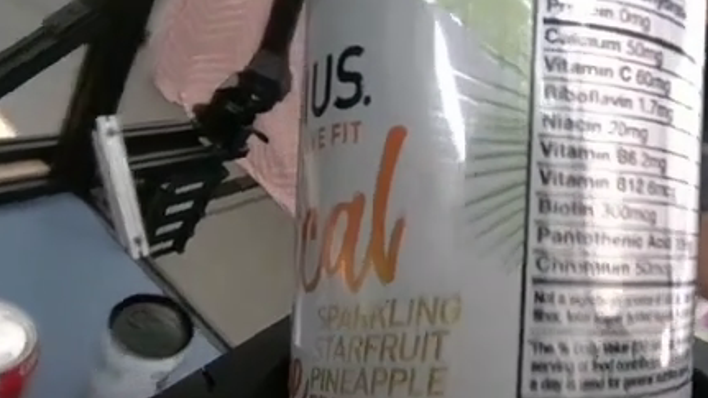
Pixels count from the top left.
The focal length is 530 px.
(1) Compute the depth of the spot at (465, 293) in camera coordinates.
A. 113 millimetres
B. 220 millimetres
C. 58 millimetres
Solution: C
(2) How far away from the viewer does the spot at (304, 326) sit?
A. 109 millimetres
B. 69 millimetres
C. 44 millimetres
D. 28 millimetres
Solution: B
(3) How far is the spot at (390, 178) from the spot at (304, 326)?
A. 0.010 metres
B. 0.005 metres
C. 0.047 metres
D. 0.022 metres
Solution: D
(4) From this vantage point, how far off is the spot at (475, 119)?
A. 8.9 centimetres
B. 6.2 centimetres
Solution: B
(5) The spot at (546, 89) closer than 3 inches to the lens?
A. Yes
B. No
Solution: A
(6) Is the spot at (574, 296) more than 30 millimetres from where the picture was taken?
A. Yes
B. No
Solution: A
